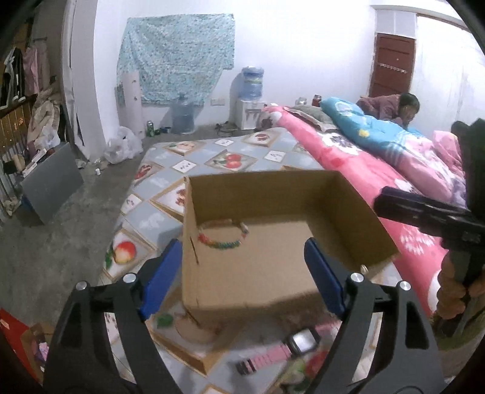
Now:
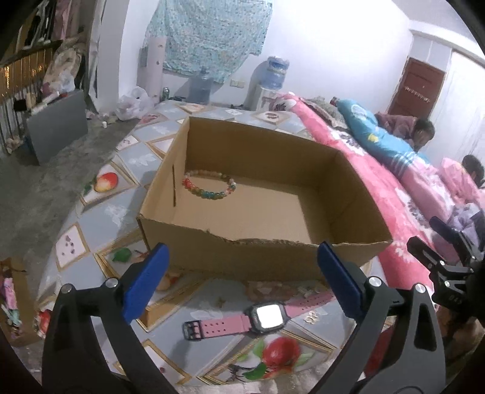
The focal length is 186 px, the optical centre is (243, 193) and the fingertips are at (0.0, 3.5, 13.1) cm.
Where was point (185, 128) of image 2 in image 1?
[188, 192]
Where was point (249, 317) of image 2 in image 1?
[288, 345]
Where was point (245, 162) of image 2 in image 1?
[251, 205]
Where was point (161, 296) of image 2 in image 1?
[210, 347]
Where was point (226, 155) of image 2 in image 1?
[232, 203]
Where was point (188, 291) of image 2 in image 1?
[232, 337]
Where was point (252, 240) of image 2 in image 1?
[280, 300]
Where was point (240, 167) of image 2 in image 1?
[247, 209]
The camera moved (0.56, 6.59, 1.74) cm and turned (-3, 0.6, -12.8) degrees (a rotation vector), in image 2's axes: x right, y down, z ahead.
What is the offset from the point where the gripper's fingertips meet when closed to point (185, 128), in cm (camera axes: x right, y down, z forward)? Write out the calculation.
Match in image 1: (188, 192)
Lens distortion: too large to triangulate
Depth by eye ≈ 26.9 cm
Right of the camera ≈ -9.2 cm
Down from the camera ≈ -10.1 cm
Offset = (right, down, depth) − fingertips = (-9.2, -10.1, 26.9) − (0.0, 3.5, 13.1) = (-9.2, -13.6, 13.8) cm
Between the fingers? no
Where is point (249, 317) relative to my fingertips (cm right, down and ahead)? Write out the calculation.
Match in image 1: (288, 345)
Lens distortion: too large to triangulate
Depth by eye ≈ 18.5 cm
Right of the camera ≈ 0.7 cm
Down from the camera ≈ 14.8 cm
Offset = (right, down, depth) − fingertips = (0.7, 14.8, 18.5) − (0.0, 3.5, 13.1) = (0.7, 11.3, 5.4) cm
Between the fingers? no
